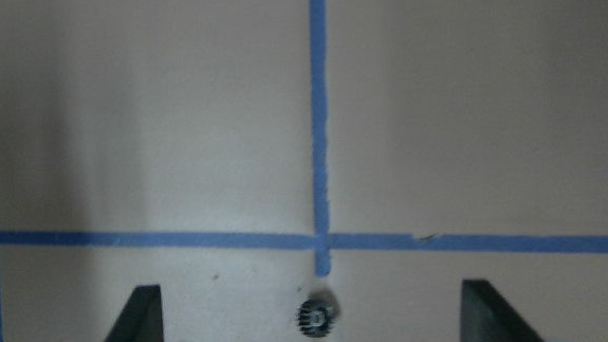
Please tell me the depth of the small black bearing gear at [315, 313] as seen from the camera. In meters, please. 0.308 meters
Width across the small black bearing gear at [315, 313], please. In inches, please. 0.8 inches
